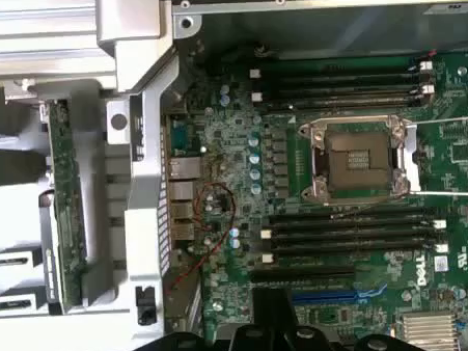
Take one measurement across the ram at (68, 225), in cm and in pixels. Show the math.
Actual span ≈ 16.1 cm
Opposite edges: (60, 100), (74, 304)
Apparent span = √((74 - 60)² + (304 - 100)²) = 204 px
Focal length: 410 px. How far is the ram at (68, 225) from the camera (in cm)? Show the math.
Depth = focal length · actual span / apparent span = 410 · 16.1 / 204 = 32.4 cm
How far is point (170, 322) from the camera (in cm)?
24.1
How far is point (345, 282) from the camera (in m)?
0.36
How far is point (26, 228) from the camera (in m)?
0.37
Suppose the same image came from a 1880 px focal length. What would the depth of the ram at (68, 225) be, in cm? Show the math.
Depth = focal length · actual span / apparent span = 1880 · 16.1 / 204 = 148.4 cm
